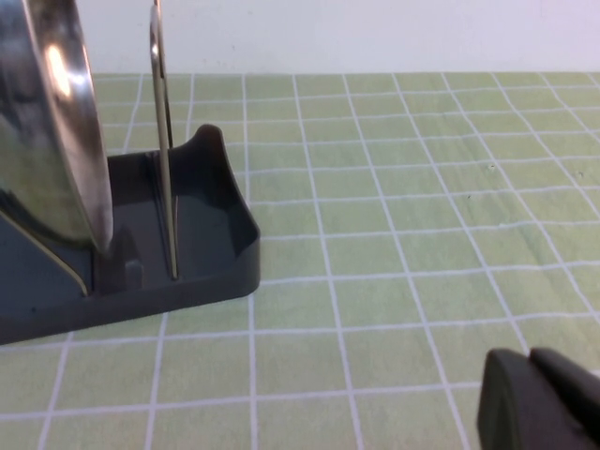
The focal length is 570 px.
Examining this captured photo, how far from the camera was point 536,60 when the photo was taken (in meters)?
0.565

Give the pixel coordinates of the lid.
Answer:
[51,141]

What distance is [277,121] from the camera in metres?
0.489

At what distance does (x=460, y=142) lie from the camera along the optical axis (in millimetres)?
474

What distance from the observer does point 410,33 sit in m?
0.539

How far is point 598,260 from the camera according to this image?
1.229ft

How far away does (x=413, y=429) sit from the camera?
0.920ft

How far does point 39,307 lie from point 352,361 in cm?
16.7

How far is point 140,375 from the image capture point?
0.298m

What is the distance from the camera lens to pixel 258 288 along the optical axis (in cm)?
34.5

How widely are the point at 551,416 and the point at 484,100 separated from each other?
0.484 metres

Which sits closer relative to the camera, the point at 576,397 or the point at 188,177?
the point at 576,397

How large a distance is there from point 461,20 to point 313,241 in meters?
0.293

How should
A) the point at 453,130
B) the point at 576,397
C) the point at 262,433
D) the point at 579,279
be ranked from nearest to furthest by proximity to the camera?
1. the point at 576,397
2. the point at 262,433
3. the point at 579,279
4. the point at 453,130

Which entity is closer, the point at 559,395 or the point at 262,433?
the point at 559,395

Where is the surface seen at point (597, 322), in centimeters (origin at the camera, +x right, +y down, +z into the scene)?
(17.5, 5.0, 33.5)

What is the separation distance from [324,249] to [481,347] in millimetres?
113

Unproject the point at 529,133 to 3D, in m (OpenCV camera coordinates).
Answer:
(0.196, -0.088, 0.487)
